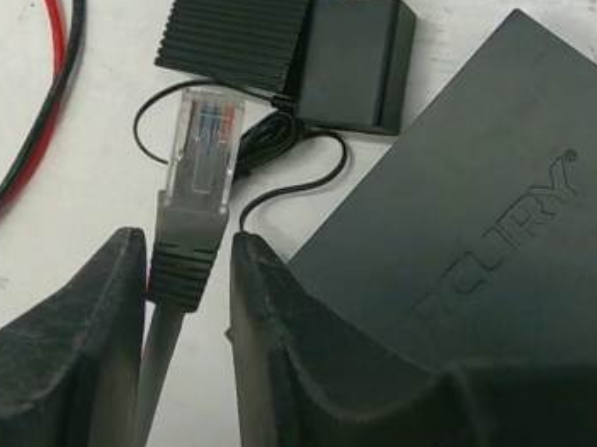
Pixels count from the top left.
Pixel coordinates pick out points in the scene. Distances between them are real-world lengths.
Prompt: How far from the point at (385, 0) is the point at (341, 264)? Tell me briefly.
Response: Approximately 9.7 cm.

Prompt: How far from the point at (303, 293) is the point at (393, 339)? Tell me briefly.
Response: Approximately 15.7 cm.

Prompt: How far from the point at (550, 155) is the point at (380, 131)? Tell me briefly.
Response: Approximately 6.1 cm.

